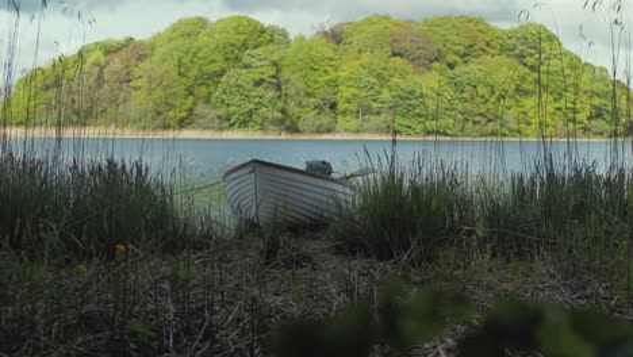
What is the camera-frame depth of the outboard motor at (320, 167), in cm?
654.3
